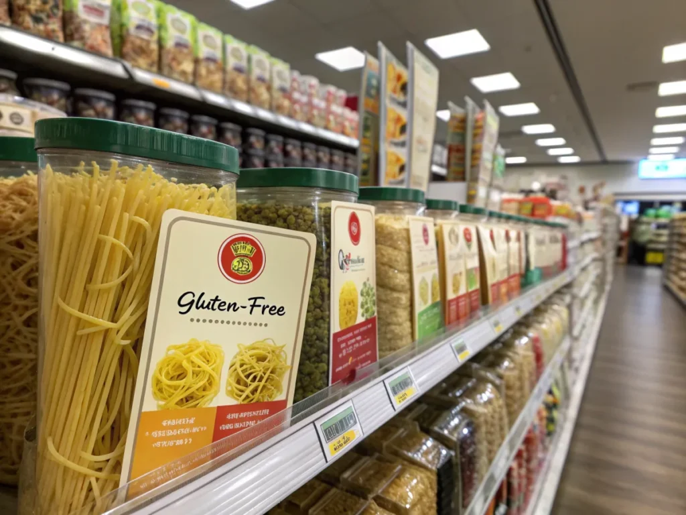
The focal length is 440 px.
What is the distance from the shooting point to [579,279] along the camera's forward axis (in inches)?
150

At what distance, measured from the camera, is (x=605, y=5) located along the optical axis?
4316mm

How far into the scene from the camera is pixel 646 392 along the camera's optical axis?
11.6 feet

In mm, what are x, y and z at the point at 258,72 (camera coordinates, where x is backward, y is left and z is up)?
(-2252, 430, 947)

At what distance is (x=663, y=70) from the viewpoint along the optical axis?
604 cm

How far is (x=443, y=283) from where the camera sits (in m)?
1.00

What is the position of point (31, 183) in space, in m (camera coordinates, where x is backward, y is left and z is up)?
(-0.49, 0.34, 0.08)

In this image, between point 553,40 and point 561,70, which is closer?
point 553,40

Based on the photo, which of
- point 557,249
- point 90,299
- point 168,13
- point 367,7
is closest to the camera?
point 90,299

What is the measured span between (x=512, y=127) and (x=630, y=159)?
688cm

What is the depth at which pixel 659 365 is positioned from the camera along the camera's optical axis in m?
4.17

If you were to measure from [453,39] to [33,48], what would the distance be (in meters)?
4.76

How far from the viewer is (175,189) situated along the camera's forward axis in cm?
41

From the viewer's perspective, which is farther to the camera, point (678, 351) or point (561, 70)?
point (561, 70)

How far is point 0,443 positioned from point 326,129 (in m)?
2.45

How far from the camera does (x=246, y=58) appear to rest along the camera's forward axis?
7.30ft

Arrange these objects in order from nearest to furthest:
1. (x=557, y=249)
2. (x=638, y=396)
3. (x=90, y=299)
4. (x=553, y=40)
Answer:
(x=90, y=299) < (x=557, y=249) < (x=638, y=396) < (x=553, y=40)

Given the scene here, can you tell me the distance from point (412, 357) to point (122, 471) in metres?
0.49

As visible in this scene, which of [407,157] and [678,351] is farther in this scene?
[678,351]

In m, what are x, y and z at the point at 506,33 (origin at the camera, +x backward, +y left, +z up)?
(-4.94, -1.83, 2.51)

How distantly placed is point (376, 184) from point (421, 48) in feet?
15.2

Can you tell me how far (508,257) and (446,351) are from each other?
2.58 feet

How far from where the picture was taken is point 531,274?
73.2 inches
